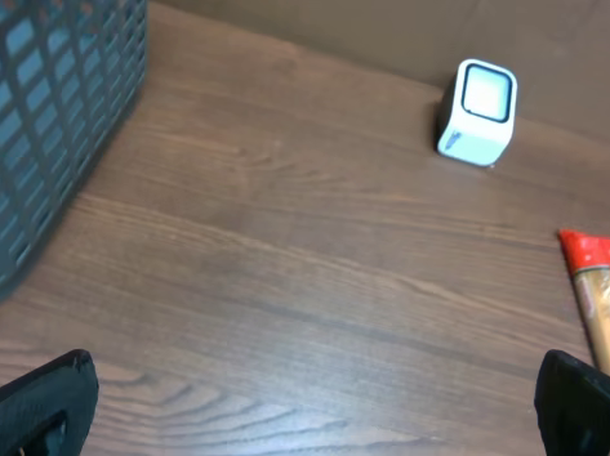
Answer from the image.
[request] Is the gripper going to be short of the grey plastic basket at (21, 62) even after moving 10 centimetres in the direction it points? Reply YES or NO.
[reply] YES.
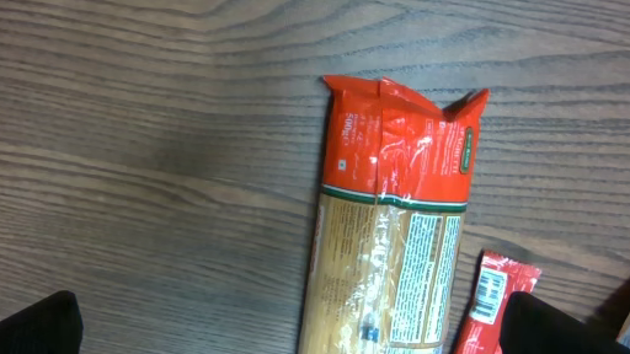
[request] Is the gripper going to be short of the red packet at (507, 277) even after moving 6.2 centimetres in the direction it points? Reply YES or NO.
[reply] YES.
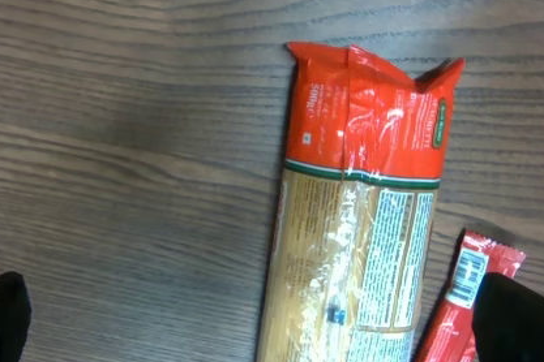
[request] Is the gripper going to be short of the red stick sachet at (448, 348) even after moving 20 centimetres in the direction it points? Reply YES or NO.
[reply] NO.
